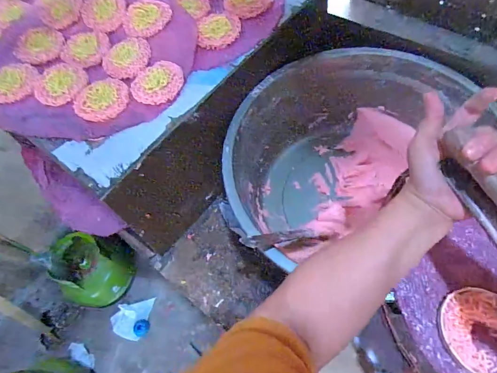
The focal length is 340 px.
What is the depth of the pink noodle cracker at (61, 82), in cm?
52.2
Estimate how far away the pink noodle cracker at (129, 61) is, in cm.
52.8
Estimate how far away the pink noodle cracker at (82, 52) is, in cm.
56.2
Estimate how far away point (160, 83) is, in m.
0.493
